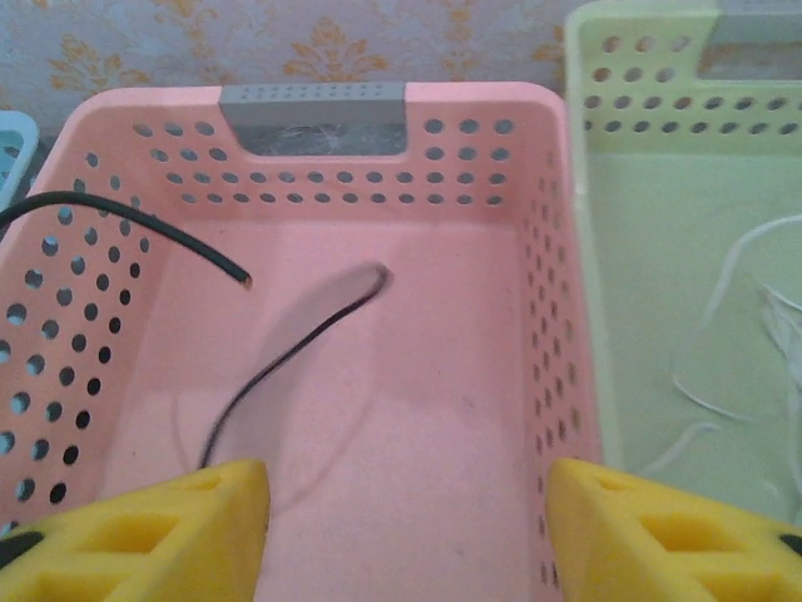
Query: If the left and right halves of the photo were swapped, would the part of the blue basket near (23, 143) end up in the right half?
Result: yes
Query: Which side of the frame should the arm head for if it wants to avoid the green basket near (689, 156): right or left?
Result: left
